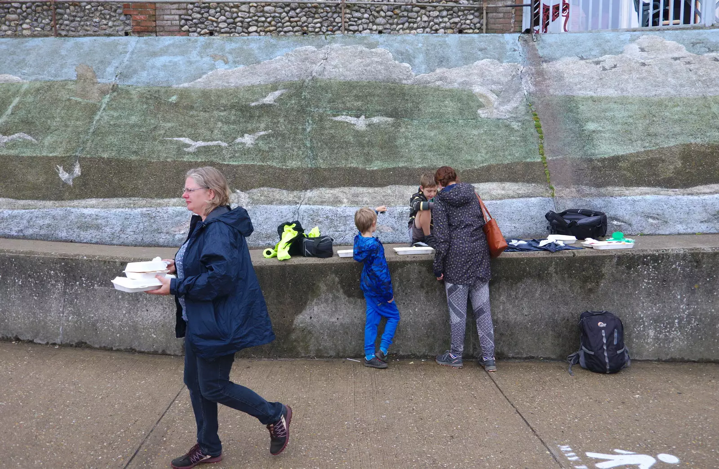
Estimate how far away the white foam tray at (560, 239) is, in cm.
556.2
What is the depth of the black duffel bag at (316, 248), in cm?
511.7
